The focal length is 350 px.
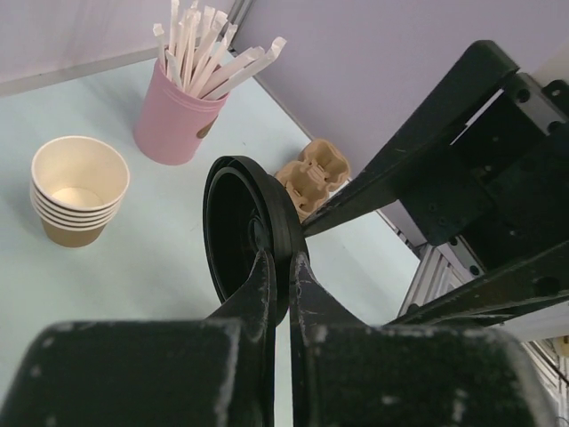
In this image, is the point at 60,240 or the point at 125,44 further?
the point at 125,44

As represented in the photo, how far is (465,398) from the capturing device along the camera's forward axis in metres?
0.030

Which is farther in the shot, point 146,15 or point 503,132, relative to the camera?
point 146,15

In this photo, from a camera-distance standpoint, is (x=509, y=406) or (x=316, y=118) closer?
(x=509, y=406)

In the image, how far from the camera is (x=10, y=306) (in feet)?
1.252

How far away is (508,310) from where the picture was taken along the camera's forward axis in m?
0.167

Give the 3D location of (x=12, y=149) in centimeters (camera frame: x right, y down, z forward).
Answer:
(-36.6, -8.8, 45.7)

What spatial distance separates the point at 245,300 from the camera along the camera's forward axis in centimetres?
9.1

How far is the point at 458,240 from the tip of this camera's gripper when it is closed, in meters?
0.110

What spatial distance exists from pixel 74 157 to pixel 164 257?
180 millimetres

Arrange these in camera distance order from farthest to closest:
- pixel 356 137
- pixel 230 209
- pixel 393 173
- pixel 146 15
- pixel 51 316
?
1. pixel 356 137
2. pixel 146 15
3. pixel 51 316
4. pixel 230 209
5. pixel 393 173

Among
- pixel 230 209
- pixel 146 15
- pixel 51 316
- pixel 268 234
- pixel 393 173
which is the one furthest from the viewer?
pixel 146 15

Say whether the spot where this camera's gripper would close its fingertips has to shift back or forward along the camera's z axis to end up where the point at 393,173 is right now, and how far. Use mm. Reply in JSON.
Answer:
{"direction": "forward", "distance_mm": 31}

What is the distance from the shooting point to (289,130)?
2.583ft

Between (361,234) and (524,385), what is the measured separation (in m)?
0.740

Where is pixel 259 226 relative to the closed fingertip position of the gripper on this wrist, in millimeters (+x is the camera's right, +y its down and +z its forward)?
(-14, -12, 46)

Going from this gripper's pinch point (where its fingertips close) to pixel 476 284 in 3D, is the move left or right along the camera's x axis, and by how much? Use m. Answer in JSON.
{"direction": "right", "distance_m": 0.084}

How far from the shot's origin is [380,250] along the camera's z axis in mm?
766

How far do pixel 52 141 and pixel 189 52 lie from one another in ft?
0.769

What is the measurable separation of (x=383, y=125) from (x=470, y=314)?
2.257 feet

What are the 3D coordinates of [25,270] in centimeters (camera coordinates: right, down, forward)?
(-30.8, 6.4, 40.4)

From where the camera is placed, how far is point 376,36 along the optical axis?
0.696m

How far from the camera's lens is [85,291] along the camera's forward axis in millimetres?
427

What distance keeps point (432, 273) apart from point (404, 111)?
1.249ft

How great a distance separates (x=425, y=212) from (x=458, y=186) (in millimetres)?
27

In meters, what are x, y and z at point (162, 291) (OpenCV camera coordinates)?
(-0.173, 0.103, 0.477)

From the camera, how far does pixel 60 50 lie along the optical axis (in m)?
0.534
